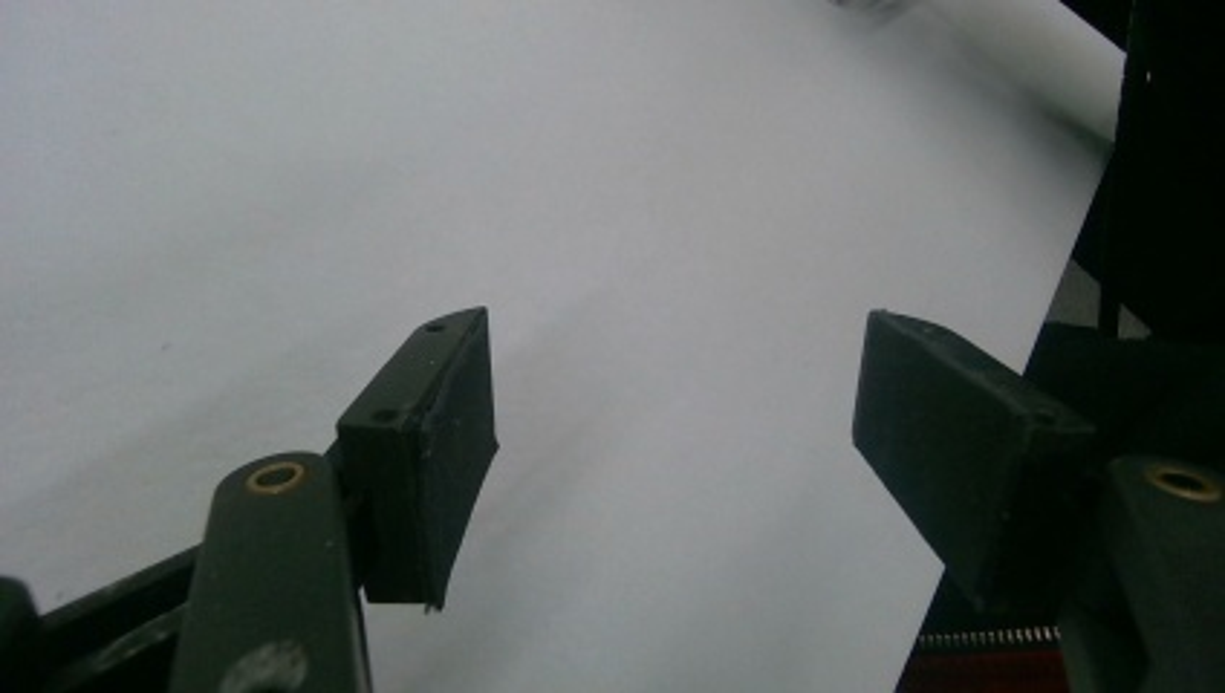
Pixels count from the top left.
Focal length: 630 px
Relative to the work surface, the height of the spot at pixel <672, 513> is 0.0 cm.
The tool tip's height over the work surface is 6.3 cm.
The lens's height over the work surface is 15.2 cm.
